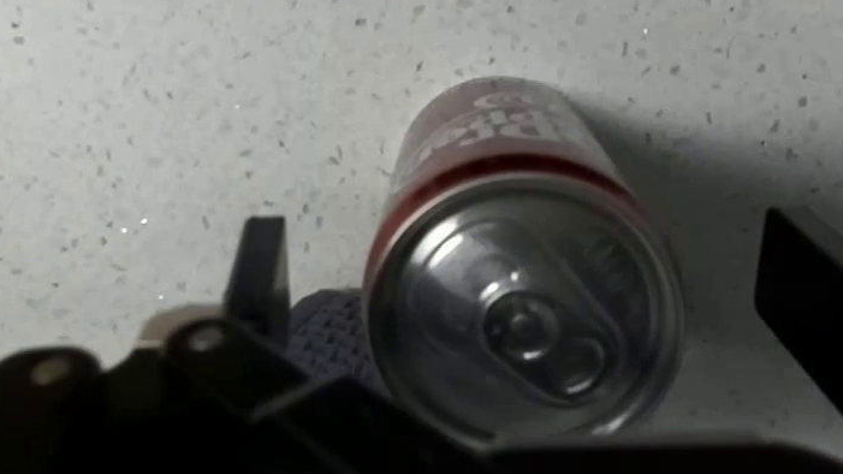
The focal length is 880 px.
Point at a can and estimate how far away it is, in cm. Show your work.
Pixel: (520, 284)
Opposite edges: (366, 269), (666, 245)
Apparent size = sqrt((666 - 366)**2 + (269 - 245)**2) = 301 px
Actual size ~ 5.4 cm
Depth = focal length * actual size / apparent size = 880 * 5.4 / 301 = 15.8 cm
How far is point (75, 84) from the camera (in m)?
0.27
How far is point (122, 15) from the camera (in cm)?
26.4
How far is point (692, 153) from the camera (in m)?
0.26
